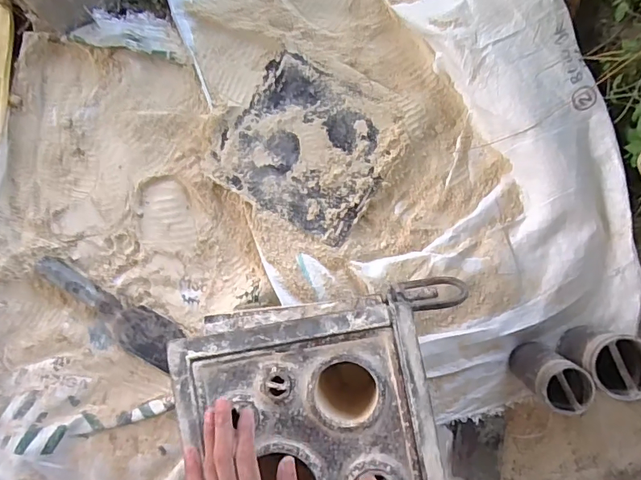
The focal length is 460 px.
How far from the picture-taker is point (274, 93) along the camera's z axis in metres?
0.683

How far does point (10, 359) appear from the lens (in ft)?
2.250

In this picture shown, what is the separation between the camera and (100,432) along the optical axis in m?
0.666

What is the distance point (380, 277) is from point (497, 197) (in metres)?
0.197

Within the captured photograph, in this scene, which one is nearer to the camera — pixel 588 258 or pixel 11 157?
pixel 588 258

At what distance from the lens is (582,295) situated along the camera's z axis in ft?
2.050

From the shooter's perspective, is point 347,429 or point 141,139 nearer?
point 347,429

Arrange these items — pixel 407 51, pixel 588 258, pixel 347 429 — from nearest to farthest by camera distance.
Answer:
1. pixel 347 429
2. pixel 588 258
3. pixel 407 51

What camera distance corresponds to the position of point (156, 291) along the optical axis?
2.252 feet

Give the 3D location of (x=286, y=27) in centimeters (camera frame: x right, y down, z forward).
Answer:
(-5.0, -31.5, 68.9)

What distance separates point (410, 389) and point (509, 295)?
267 millimetres

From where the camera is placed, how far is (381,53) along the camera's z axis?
682mm

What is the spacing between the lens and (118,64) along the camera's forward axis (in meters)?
0.721

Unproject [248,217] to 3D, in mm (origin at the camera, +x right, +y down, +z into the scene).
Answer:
(-104, -33, 672)

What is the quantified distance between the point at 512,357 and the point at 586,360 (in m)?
0.105

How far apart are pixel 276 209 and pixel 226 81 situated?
8.19 inches

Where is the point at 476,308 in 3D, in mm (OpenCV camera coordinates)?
(216, 94, 636)

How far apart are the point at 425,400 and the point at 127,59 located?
2.135 feet

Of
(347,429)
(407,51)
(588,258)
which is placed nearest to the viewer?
(347,429)

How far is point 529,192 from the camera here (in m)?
0.627

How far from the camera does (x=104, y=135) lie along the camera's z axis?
71.7cm

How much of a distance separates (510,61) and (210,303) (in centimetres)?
52.4

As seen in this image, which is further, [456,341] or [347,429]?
[456,341]
